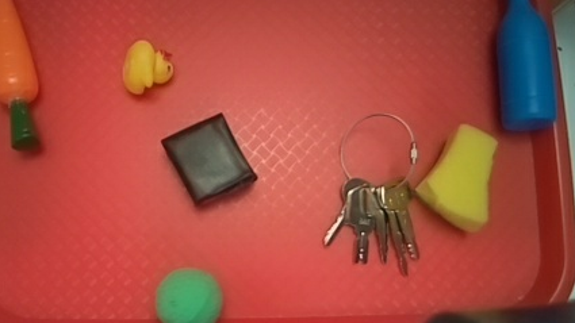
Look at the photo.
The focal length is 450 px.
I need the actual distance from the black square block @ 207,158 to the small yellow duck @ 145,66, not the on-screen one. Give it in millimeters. The distance is about 76 millimeters.
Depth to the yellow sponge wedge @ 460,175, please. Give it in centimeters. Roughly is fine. Roughly 29 centimeters.
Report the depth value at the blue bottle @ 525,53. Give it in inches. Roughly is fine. Looks like 12 inches.
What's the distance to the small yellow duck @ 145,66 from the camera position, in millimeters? Its depth is about 290 millimeters.
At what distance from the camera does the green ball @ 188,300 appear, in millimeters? The depth is 268 millimeters.
